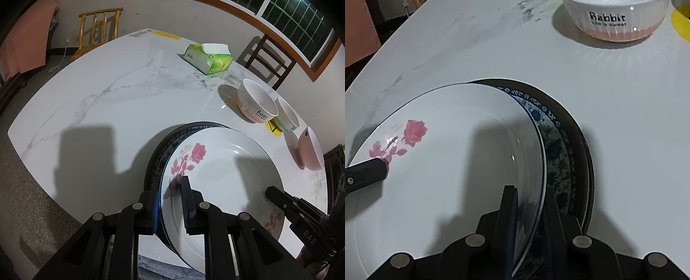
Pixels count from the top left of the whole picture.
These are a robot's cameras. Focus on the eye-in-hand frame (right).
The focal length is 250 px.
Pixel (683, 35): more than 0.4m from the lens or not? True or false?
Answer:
False.
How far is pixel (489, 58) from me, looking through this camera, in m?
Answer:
Approx. 0.281m.
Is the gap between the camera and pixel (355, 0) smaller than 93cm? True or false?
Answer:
False.
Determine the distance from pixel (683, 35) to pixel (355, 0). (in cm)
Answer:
Approx. 216.9cm.
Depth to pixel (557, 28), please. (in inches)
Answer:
Approx. 10.5in.
